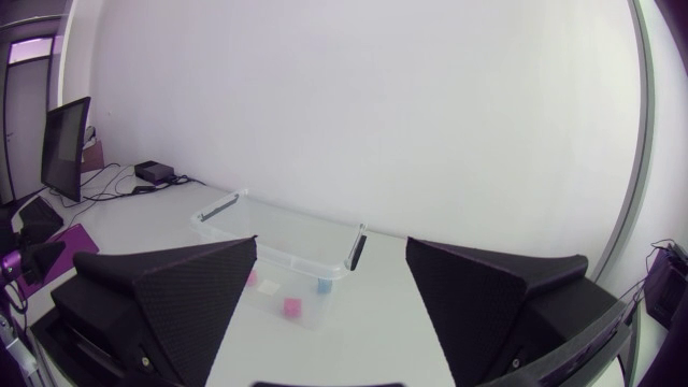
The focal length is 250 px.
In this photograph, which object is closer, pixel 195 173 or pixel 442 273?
pixel 442 273

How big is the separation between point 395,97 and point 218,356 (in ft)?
2.329

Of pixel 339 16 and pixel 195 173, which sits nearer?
pixel 339 16

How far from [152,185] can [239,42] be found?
0.703 m

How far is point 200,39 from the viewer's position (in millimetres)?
772

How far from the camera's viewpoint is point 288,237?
0.675 meters

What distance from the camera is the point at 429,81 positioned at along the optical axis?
1.904ft

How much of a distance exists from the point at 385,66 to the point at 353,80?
100 millimetres

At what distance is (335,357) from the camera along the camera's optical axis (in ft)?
1.091

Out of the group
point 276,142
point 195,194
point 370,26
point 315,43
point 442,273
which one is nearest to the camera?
point 442,273

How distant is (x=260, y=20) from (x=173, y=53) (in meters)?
0.522

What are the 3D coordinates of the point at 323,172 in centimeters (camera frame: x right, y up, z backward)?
(-3.5, 2.7, -76.1)

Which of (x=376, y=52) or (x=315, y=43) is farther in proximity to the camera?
(x=315, y=43)

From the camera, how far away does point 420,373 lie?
29.7 centimetres

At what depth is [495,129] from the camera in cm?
55.5

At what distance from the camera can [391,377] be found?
0.293 metres

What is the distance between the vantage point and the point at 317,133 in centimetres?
73.0

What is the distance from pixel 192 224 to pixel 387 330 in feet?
1.313

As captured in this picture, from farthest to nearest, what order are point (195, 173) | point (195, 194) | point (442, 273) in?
point (195, 173) > point (195, 194) > point (442, 273)

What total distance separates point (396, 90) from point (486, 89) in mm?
256

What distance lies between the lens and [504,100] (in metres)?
0.521

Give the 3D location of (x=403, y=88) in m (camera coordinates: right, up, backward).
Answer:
(0.187, 0.250, -0.610)

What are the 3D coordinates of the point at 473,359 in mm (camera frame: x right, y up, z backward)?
(41, -53, -49)
